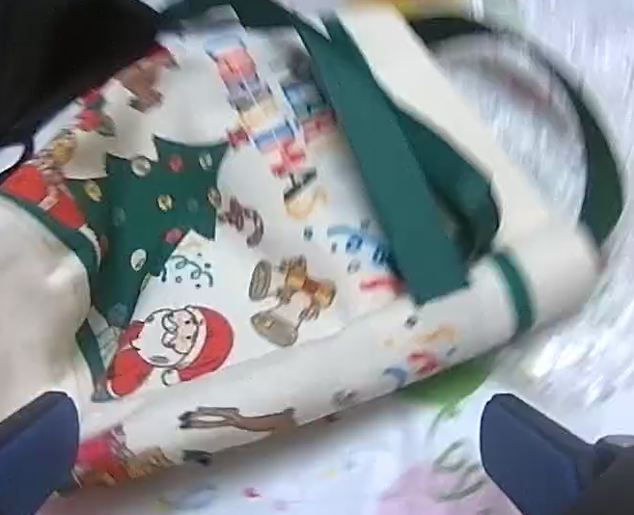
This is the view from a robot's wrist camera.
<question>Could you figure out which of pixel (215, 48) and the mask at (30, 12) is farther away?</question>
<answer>mask at (30, 12)</answer>
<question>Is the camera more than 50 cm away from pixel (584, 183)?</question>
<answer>No</answer>
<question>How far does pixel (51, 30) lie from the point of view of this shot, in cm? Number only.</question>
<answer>26.5</answer>
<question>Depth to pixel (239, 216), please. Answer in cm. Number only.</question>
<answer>22.0</answer>
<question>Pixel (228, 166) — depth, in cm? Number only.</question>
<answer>22.4</answer>
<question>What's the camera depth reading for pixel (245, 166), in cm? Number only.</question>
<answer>22.2</answer>
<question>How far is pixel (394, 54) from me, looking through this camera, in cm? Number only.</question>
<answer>23.4</answer>
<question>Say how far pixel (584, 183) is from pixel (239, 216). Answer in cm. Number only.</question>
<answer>11.4</answer>
